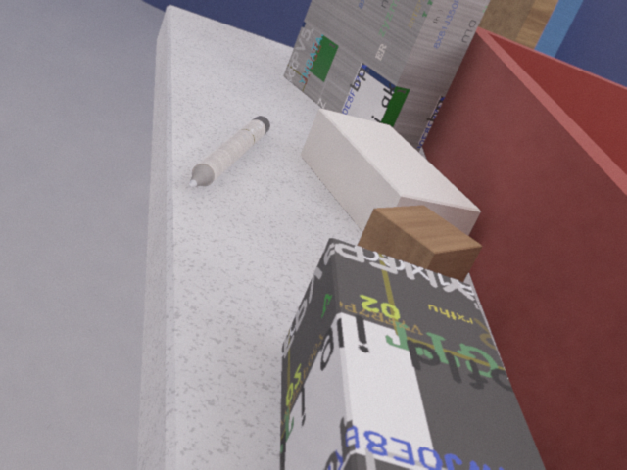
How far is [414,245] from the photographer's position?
0.892 ft

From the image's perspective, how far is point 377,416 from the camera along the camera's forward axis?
0.160m

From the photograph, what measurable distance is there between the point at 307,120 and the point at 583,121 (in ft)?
0.597

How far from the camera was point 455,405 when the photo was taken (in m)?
0.174

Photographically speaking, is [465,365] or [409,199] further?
[409,199]

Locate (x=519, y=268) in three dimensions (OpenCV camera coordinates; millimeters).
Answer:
(76, 12, 303)

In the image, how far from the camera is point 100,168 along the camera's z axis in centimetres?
199.2

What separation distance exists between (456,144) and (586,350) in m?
0.213

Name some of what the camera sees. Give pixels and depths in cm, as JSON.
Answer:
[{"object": "box", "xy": [379, 170], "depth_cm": 34.2}]

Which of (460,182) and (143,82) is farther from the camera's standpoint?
(143,82)

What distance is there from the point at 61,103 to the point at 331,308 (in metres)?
2.214

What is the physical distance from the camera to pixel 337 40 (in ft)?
1.594

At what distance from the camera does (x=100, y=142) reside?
2131mm

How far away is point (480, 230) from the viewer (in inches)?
14.03

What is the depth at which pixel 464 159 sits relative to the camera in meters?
0.413

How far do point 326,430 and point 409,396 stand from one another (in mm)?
19

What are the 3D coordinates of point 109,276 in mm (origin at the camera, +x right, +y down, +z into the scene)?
(-393, 80, 1586)

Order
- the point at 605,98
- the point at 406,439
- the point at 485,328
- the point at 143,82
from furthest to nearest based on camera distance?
the point at 143,82 → the point at 605,98 → the point at 485,328 → the point at 406,439
